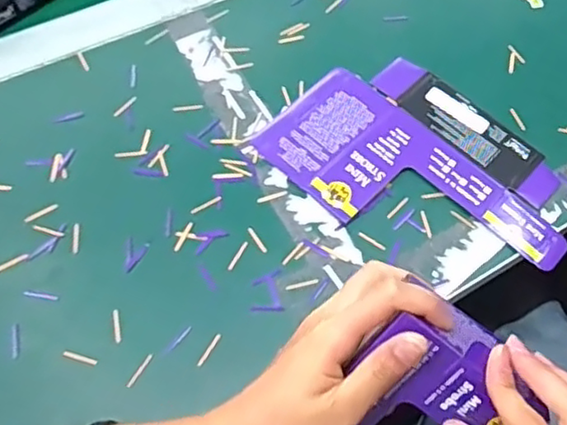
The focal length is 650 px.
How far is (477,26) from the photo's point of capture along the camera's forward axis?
0.493 meters

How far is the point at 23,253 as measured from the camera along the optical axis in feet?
1.450

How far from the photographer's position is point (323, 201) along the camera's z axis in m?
0.437

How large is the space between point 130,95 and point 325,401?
27.7 cm

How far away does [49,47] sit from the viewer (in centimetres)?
51.3

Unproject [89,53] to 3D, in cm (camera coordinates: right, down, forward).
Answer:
(-13.7, -11.9, 50.8)

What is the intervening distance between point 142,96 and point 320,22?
144mm

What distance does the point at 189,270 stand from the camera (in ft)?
1.396

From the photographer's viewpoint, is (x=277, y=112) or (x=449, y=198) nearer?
(x=449, y=198)

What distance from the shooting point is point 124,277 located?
42.9cm

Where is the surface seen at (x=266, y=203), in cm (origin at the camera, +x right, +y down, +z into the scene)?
(-0.8, -0.8, 44.2)

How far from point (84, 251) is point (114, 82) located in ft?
0.430

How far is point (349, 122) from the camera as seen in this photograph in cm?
46.0

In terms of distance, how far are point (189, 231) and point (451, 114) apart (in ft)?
0.650

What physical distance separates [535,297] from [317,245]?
20.8 cm

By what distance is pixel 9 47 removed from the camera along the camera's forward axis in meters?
0.523

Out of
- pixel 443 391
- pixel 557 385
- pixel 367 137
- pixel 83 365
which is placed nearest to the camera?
pixel 557 385

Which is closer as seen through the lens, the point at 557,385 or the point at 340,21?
the point at 557,385

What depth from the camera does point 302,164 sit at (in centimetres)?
45.0

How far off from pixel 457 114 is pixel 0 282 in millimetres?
312

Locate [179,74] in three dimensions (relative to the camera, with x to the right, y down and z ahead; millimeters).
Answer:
(-72, -103, 493)

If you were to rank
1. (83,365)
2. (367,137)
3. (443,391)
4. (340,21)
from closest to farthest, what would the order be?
(443,391)
(83,365)
(367,137)
(340,21)

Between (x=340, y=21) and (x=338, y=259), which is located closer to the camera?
(x=338, y=259)
